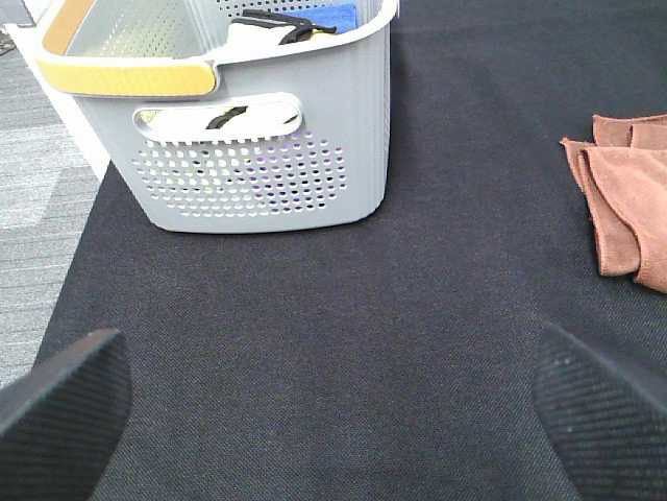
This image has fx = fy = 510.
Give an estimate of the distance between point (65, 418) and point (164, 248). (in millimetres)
403

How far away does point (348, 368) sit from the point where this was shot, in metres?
0.382

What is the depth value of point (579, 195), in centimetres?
46.5

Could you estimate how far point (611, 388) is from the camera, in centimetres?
9.5

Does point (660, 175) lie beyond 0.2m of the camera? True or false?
true

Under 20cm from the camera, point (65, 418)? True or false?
true

